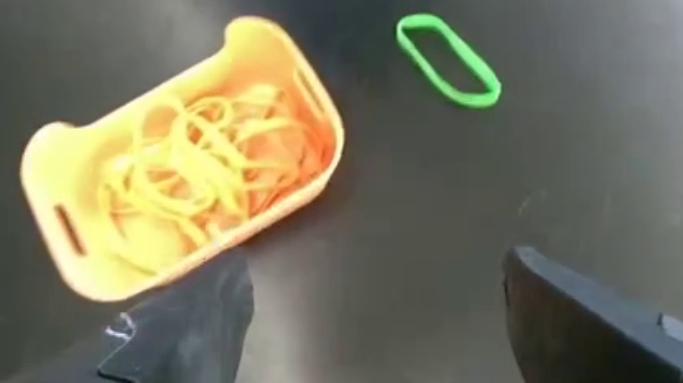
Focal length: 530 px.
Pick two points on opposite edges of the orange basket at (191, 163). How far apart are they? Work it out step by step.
Physical size ≈ 16.3 cm
Edges: (43, 241), (321, 84)
Size in the image = √((321 − 43)² + (241 − 84)²) = 319 px
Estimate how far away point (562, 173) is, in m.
0.321
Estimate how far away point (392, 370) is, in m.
0.301
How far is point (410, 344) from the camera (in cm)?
30.4
